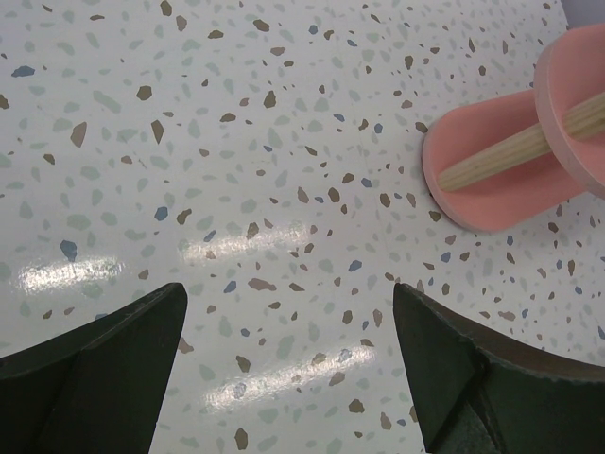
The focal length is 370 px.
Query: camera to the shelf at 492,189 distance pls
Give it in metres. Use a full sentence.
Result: Measured from the camera, the shelf at 492,189 is 0.500 metres away.
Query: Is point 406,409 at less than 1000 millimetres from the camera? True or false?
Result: true
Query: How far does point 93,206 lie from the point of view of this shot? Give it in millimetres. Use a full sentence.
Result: Measured from the camera, point 93,206 is 357 millimetres away.
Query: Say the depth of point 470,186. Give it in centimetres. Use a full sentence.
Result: Seen from the camera, point 470,186 lies at a depth of 48.5 centimetres.
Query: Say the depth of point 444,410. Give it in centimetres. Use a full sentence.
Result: From the lens, point 444,410 is about 9.5 centimetres away.
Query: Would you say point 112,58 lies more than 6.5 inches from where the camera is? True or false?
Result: true
